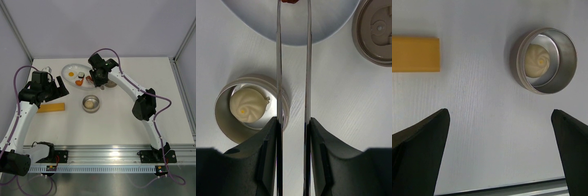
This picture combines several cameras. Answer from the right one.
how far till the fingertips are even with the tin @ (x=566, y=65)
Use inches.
about 7.9 in
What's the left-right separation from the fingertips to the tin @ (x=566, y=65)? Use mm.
right: 118 mm
